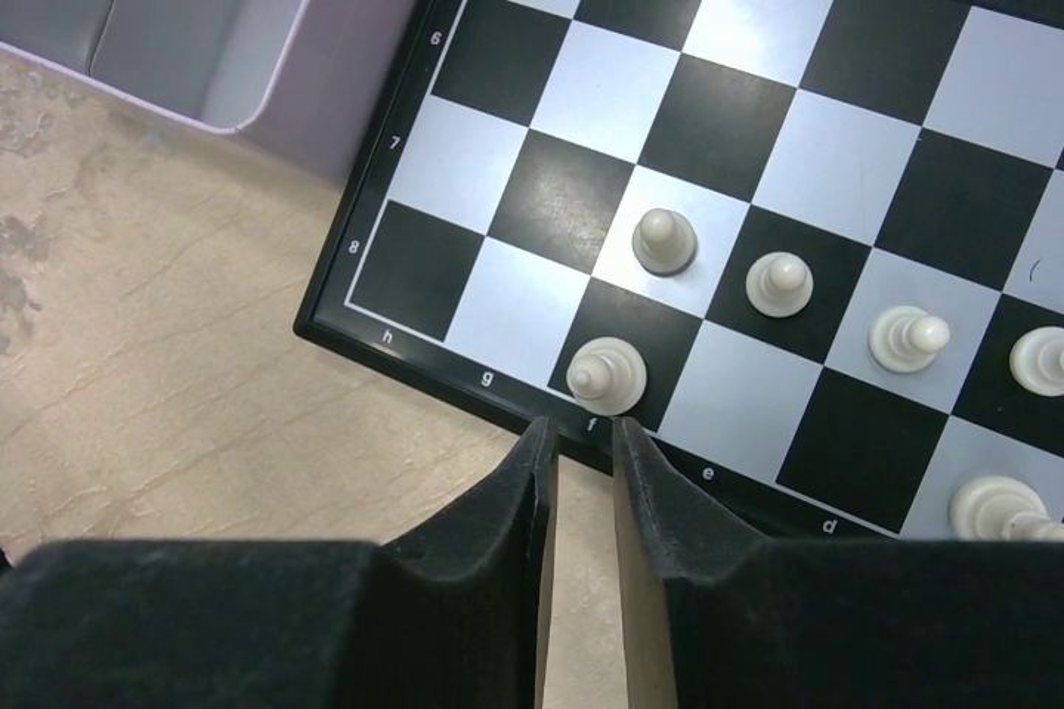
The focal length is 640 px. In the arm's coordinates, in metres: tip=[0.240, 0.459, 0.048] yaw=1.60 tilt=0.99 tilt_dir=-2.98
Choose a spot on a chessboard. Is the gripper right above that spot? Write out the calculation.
Chessboard: at (840, 163)
Where the gripper would land: (599, 428)
Error right in the image ≈ 0.061 m
Error up in the image ≈ 0.066 m
Image right, in the arm's axes = (cos(yaw), sin(yaw)) = (cos(1.60), sin(1.60)) = (-0.029, 1.000)
Image up, in the arm's axes = (-sin(yaw), cos(yaw)) = (-1.000, -0.029)
Move = error right * image right + error up * image up = 0.061 * (-0.029, 1.000) + 0.066 * (-1.000, -0.029) = (-0.068, 0.059) m
Target = tip + move = (0.240, 0.459) + (-0.068, 0.059) = (0.172, 0.518) m
Distance to move = sqrt((-0.068)^2 + 0.059^2) = 0.090 m
Lined up (within 0.02 m)? 0.090 >= 0.02, so no
